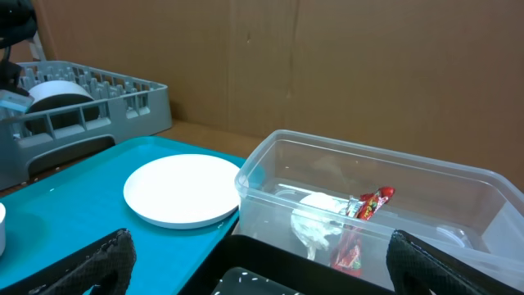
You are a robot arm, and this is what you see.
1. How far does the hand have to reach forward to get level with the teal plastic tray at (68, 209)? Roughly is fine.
23 centimetres
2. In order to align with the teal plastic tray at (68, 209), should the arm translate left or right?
left
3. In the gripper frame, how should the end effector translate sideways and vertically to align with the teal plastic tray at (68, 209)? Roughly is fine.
left: 27 centimetres, then down: 16 centimetres
